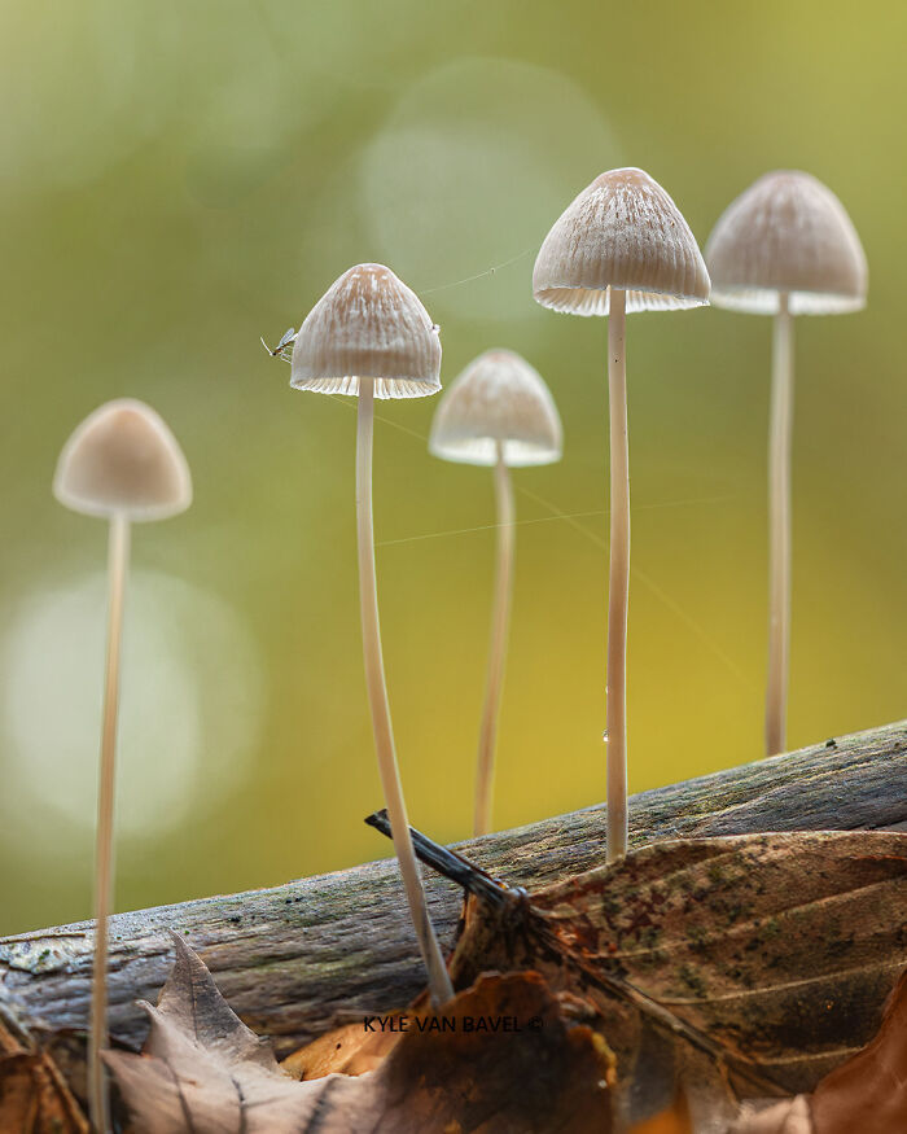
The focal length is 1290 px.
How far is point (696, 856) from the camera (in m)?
0.132
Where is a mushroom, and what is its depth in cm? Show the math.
Location: (368, 368)
Edge pixels: (358, 265), (436, 1001)
Size in pixels = √((436 - 358)² + (1001 - 265)²) = 740 px
True size ≈ 7.8 cm
Distance = focal length × true size / size in pixels = 1290 × 7.8 / 740 = 13.6 cm
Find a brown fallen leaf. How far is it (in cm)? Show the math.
Location: (341, 1053)
Edge pixels: (281, 1067), (399, 1037)
Size in pixels = √((399 - 281)² + (1067 - 1037)²) = 122 px
True size ≈ 1.2 cm
Distance = focal length × true size / size in pixels = 1290 × 1.2 / 122 = 12.7 cm
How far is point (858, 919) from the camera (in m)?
0.130
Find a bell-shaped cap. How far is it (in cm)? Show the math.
Location: (621, 250)
Edge pixels: (537, 258), (696, 244)
Size in pixels = √((696 - 537)² + (258 - 244)²) = 160 px
True size ≈ 1.8 cm
Distance = focal length × true size / size in pixels = 1290 × 1.8 / 160 = 14.5 cm
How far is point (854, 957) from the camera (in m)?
0.128
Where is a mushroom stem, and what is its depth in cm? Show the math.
Location: (382, 704)
Edge pixels: (362, 377), (434, 1005)
Size in pixels = √((434 - 362)² + (1005 - 377)²) = 632 px
True size ≈ 6.6 cm
Distance = focal length × true size / size in pixels = 1290 × 6.6 / 632 = 13.5 cm
